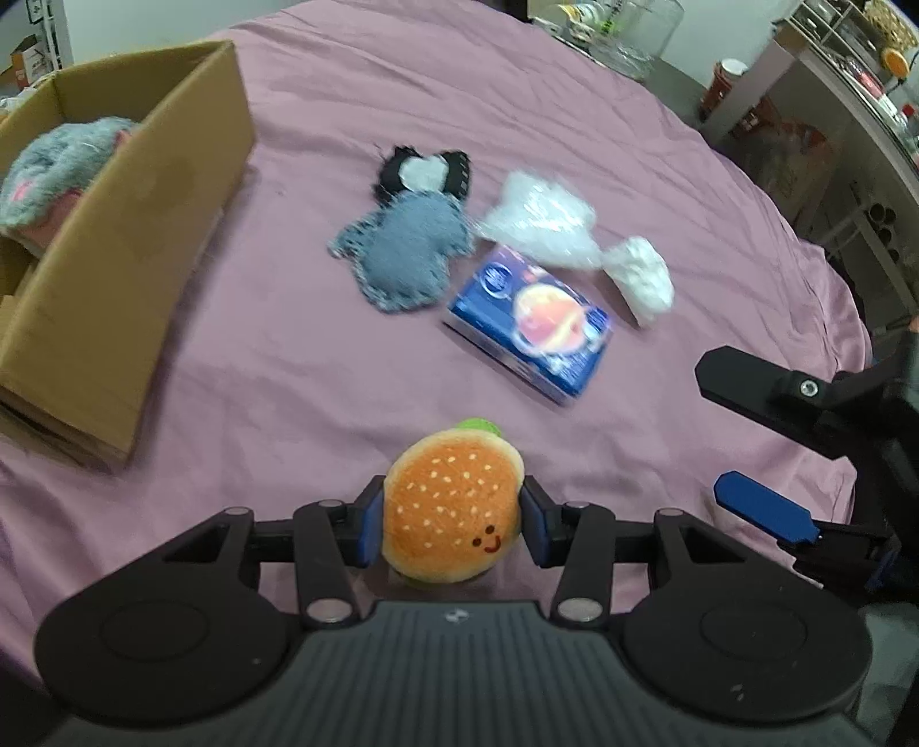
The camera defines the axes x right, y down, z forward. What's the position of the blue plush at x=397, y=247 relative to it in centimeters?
(-2.7, -6.4, 19.3)
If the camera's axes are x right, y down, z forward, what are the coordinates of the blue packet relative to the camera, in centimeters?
(2.9, -3.3, 19.2)
